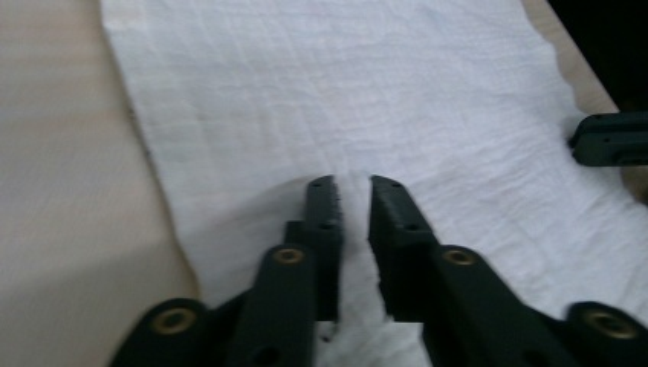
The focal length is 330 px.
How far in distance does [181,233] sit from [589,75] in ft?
1.145

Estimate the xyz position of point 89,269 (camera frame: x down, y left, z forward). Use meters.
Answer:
(0.022, 0.059, 0.082)

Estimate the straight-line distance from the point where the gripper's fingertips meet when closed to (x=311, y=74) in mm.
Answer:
52

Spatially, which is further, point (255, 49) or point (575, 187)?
point (575, 187)

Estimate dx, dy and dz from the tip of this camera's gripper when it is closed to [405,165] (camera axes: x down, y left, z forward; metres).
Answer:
(-0.015, -0.023, 0.021)

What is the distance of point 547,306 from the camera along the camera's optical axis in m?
0.147

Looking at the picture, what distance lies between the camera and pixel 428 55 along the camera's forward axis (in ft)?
0.587

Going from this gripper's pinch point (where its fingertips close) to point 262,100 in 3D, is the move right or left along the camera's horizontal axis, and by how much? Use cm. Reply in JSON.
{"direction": "left", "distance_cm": 2.9}

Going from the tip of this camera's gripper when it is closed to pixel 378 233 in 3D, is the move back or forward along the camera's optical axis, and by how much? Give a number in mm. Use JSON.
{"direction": "back", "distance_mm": 26}

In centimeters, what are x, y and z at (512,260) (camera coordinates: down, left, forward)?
(3.4, -8.4, 14.7)

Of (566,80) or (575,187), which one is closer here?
(575,187)

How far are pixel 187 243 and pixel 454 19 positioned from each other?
207 millimetres

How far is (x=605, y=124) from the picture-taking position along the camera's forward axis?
203mm

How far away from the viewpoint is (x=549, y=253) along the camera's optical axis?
0.166 m

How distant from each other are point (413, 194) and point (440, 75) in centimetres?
8.4

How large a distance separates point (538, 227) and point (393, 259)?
0.443 feet

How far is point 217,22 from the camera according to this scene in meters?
0.108

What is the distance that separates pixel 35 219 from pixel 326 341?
0.259ft

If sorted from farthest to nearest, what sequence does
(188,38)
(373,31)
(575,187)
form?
1. (575,187)
2. (373,31)
3. (188,38)

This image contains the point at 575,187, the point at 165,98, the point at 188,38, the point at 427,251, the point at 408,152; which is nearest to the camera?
the point at 427,251

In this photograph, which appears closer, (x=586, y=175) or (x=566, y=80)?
(x=586, y=175)

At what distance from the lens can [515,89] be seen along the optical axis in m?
0.213

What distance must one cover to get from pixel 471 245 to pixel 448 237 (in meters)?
0.013

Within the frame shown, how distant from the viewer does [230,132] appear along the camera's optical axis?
0.313 feet

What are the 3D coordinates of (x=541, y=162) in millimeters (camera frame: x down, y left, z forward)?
(-12, -128, 193)

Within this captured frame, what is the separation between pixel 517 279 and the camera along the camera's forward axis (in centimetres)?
14.3

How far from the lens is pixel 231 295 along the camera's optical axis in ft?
0.263
